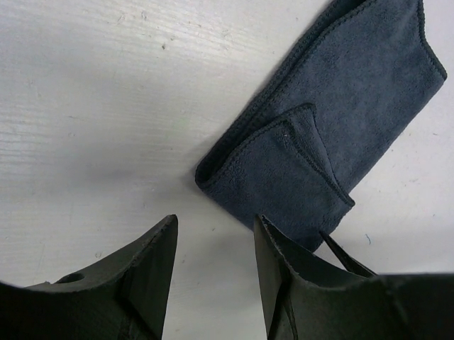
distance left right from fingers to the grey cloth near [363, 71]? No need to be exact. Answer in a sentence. The sideways correction needed to align the end effector with the grey cloth near [363, 71] is 12 centimetres to the right.
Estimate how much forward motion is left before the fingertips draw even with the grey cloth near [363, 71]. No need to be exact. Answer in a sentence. Depth-wise, along the approach, the grey cloth near [363, 71] lies in front of the fingers by 13 centimetres.
